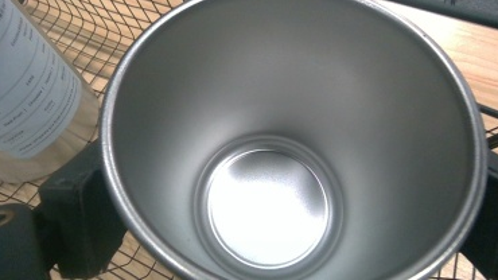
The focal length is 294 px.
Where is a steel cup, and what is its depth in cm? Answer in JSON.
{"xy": [290, 139], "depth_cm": 12.0}
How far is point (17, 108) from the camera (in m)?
0.145
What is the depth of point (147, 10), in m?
0.254
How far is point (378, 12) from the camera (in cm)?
8.0
